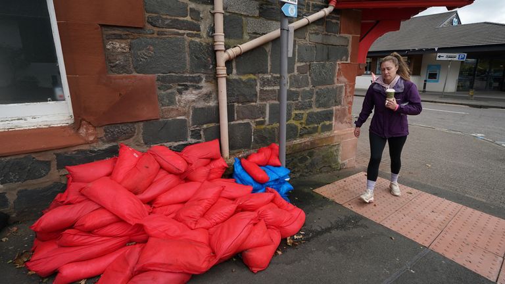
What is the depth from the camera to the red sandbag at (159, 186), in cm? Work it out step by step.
Edges: (140, 199), (177, 175)
Actual size across the line of sight ≈ 38.9 cm
Apparent size = √((177 − 140)² + (199 − 175)²) = 44 px
Focal length ≈ 270 px
Depth = focal length × actual size / apparent size = 270 × 38.9 / 44 = 238.7 cm
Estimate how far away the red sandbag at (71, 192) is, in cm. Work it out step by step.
Edges: (55, 198), (85, 198)
Actual size across the line of sight ≈ 24.0 cm
Apparent size = 85 − 55 = 30 px
Depth = focal length × actual size / apparent size = 270 × 24.0 / 30 = 216.0 cm
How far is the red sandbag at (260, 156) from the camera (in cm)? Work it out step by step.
Edges: (246, 158), (269, 158)
Actual size across the line of sight ≈ 26.8 cm
Apparent size = 269 − 246 = 23 px
Depth = focal length × actual size / apparent size = 270 × 26.8 / 23 = 314.6 cm
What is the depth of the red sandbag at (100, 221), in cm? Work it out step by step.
Edges: (73, 227), (113, 214)
Actual size across the line of sight ≈ 31.3 cm
Apparent size = √((113 − 73)² + (227 − 214)²) = 42 px
Depth = focal length × actual size / apparent size = 270 × 31.3 / 42 = 201.2 cm
